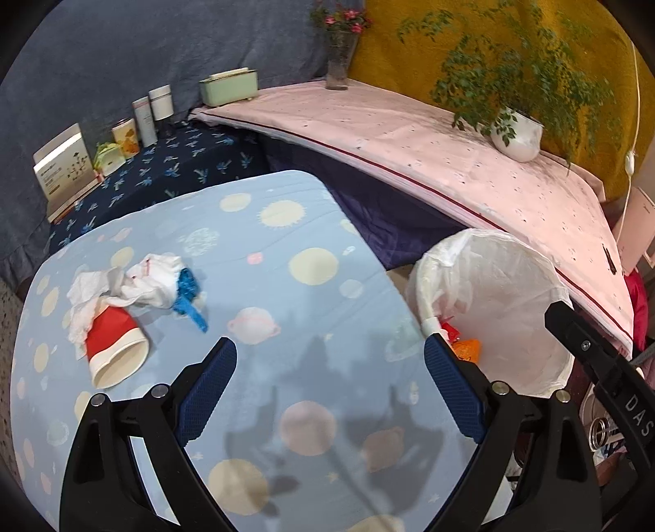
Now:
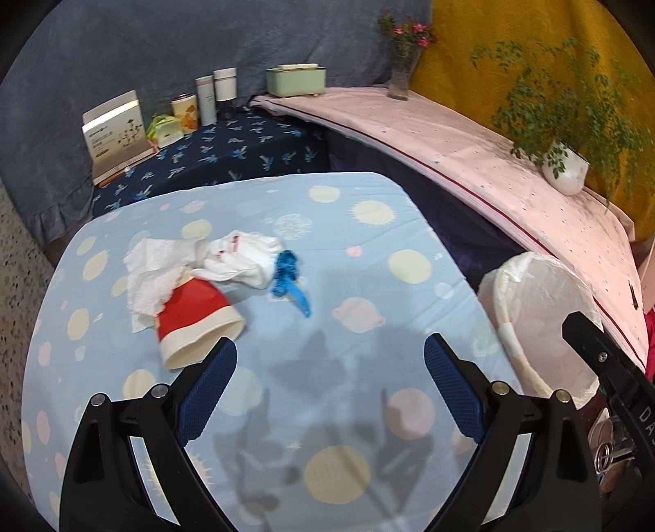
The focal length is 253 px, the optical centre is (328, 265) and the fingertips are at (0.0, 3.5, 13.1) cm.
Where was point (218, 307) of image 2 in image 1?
[127, 330]
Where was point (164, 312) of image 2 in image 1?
[88, 339]
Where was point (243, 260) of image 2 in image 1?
[151, 283]
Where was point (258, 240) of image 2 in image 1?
[164, 261]
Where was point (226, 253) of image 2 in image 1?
[137, 278]
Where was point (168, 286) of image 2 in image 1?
[89, 315]
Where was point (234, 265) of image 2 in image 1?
[144, 289]
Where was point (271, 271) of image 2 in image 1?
[174, 290]
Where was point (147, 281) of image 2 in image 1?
[77, 313]
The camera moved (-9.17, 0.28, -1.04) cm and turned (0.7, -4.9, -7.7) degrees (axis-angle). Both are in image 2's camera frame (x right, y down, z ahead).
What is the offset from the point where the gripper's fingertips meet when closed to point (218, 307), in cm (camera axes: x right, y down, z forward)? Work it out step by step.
In image 1: (127, 330)
Lens distortion: too large to triangulate
Estimated depth ≈ 21.3 cm
Right of the camera ≈ -10.1 cm
Down from the camera ≈ 3.9 cm
From the fingertips = (right, down, depth) - fingertips = (-10.1, 3.9, 21.3) - (0.0, 3.5, 13.1) = (-10.1, 0.4, 8.2) cm
Between the fingers? no
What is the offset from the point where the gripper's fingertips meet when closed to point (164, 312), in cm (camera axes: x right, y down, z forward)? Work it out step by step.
In image 1: (88, 339)
Lens distortion: too large to triangulate
Estimated depth ≈ 19.5 cm
Right of the camera ≈ -15.2 cm
Down from the camera ≈ 4.3 cm
From the fingertips = (right, down, depth) - fingertips = (-15.2, 4.3, 19.5) - (0.0, 3.5, 13.1) = (-15.2, 0.8, 6.4) cm
Between the fingers? no
